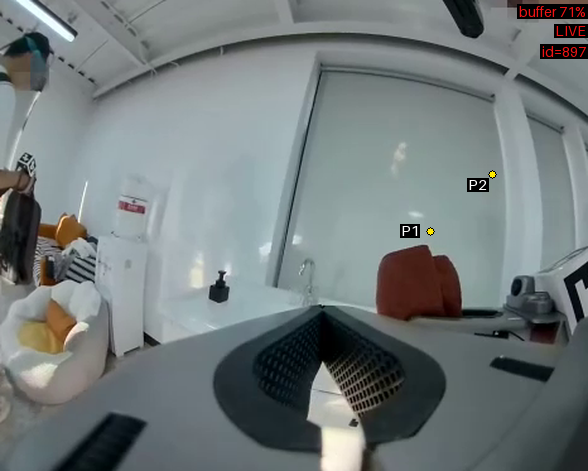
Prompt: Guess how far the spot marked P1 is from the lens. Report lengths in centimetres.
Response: around 104.5 cm

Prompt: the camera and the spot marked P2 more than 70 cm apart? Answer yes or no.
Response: yes

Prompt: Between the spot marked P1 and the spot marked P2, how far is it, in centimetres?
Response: around 73.8 cm

